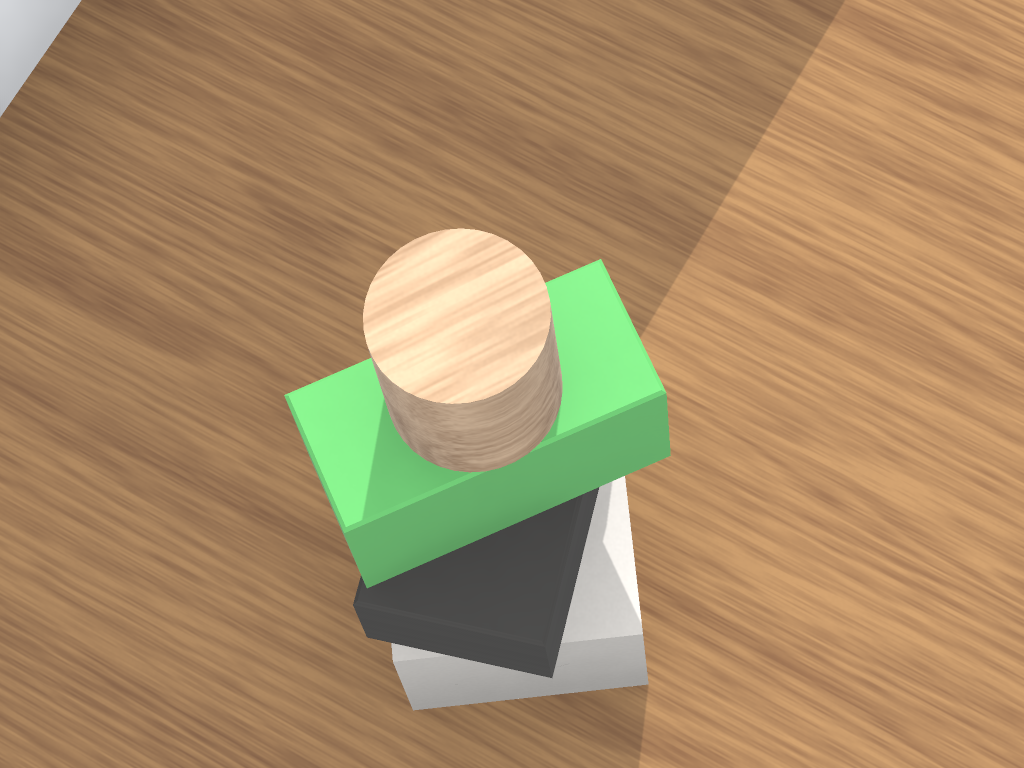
> Tell me if the cylinder @ [464, 349] is nearer to the camera than 310 millimeters.
No
> Give the depth of the block @ [459, 508] relative to the camera.
530 millimeters
> how far the block @ [459, 508] from the cylinder @ [464, 349]
50 millimeters
> What's the z-distance of the spot at [386, 265] from the camera?
495 millimeters
